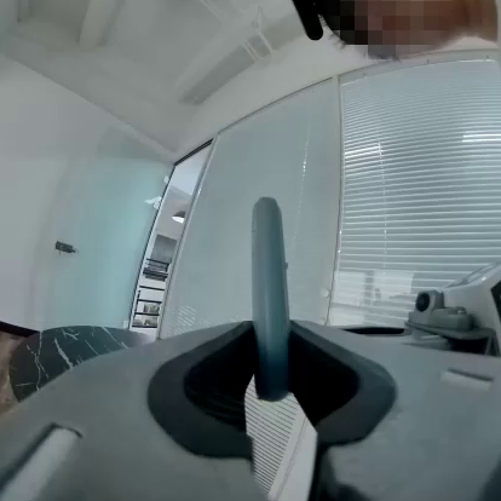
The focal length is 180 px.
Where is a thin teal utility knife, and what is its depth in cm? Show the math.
Location: (266, 293)
Opposite edges: (252, 299), (287, 299)
Apparent size = 287 - 252 = 35 px
Actual size: about 2.0 cm
Distance = focal length * actual size / apparent size = 180 * 2.0 / 35 = 10.3 cm
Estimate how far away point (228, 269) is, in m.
0.916
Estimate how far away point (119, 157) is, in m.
1.578
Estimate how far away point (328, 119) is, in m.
0.834
